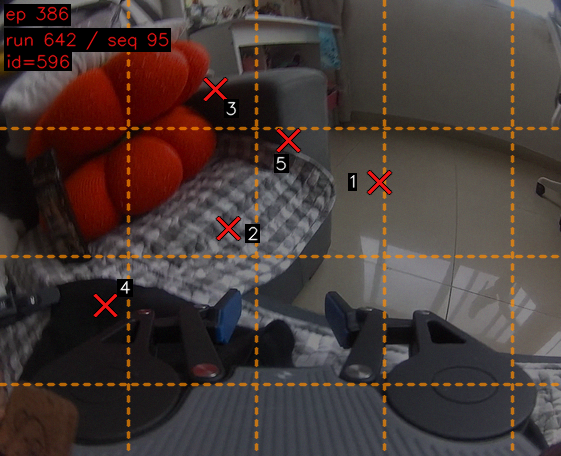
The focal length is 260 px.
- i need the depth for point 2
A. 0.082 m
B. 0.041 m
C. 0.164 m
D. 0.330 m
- D
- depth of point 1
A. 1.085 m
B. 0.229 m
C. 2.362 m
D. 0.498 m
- A
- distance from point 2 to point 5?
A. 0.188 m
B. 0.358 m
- A
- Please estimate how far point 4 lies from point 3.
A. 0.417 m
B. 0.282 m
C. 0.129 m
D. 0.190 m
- A
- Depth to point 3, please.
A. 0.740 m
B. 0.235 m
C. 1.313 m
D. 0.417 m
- D
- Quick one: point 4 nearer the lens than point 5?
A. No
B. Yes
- B
